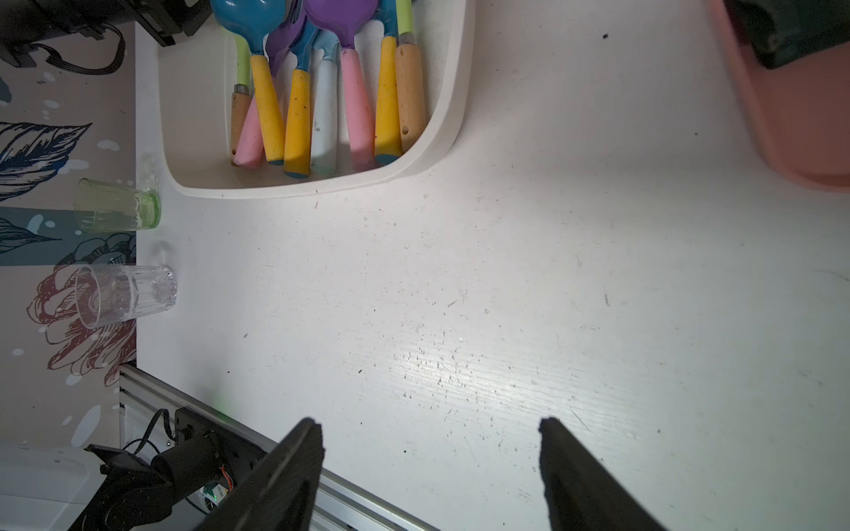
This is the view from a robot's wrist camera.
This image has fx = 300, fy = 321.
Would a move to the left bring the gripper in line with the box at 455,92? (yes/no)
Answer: no
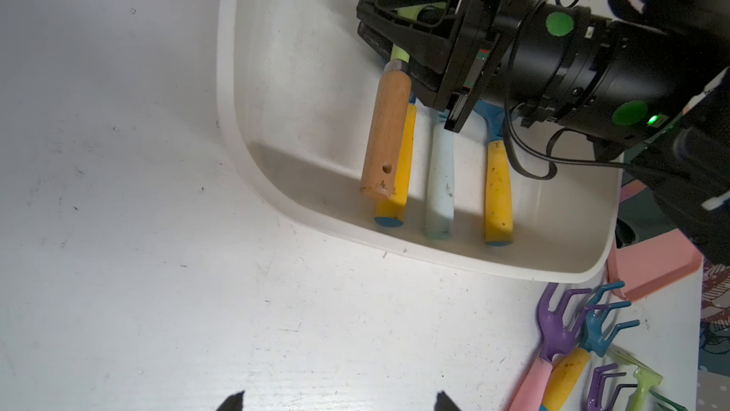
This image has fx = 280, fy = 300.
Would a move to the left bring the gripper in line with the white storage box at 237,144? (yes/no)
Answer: yes
